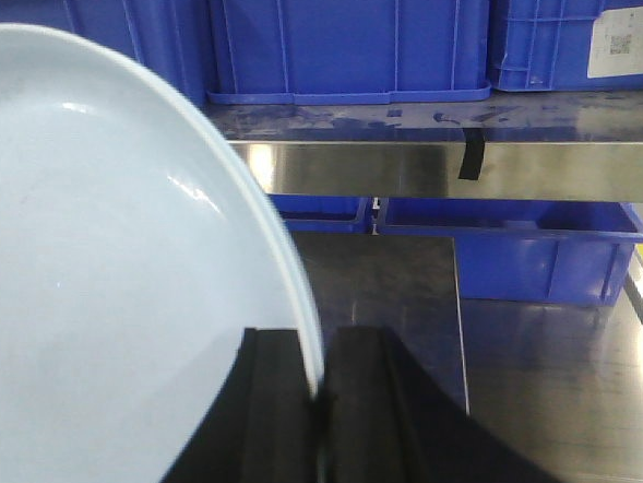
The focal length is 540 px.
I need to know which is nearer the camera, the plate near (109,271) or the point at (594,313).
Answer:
The plate near (109,271)
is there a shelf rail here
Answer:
Yes
